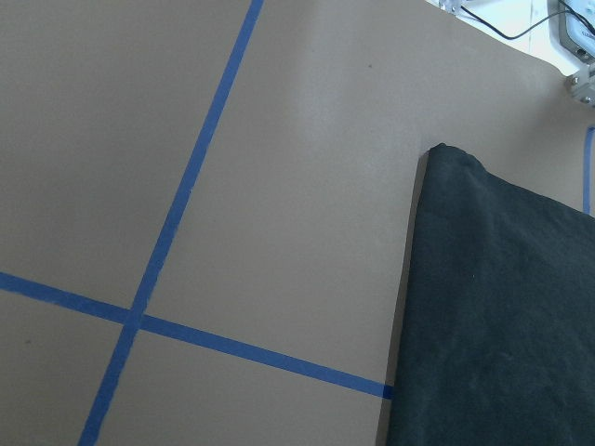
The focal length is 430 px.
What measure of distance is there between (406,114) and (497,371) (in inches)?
9.60

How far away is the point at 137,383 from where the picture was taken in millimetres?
278

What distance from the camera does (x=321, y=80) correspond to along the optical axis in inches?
15.43

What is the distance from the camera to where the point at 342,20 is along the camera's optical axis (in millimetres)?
419

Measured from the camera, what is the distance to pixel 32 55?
0.31 metres

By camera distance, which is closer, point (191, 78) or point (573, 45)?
point (191, 78)

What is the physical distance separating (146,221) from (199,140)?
77 mm

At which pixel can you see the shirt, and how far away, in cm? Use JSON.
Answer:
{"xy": [503, 307], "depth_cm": 38.4}

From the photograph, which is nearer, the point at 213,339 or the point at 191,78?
the point at 213,339

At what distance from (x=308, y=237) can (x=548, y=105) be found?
34.3 cm

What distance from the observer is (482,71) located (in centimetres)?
46.7

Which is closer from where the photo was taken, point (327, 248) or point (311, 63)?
point (327, 248)

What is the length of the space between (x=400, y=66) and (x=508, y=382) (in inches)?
12.11

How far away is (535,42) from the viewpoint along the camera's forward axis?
686 mm

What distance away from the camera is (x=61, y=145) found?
0.30 meters

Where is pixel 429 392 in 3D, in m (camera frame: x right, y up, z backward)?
(0.103, -0.131, -0.338)

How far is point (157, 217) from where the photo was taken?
311 millimetres

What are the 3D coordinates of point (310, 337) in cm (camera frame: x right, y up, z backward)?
(1.0, -8.4, -32.4)
